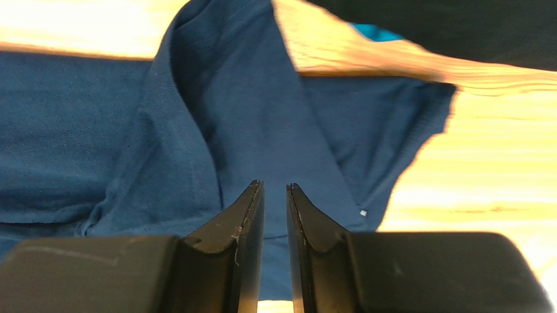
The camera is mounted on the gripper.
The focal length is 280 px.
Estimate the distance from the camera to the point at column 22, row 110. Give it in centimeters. 16.3
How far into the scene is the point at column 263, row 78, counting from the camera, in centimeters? 17.7
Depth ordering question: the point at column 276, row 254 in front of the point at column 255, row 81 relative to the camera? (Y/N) N
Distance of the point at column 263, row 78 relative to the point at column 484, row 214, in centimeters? 27.3
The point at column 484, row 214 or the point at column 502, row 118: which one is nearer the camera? point at column 502, row 118
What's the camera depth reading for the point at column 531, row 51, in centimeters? 20.0
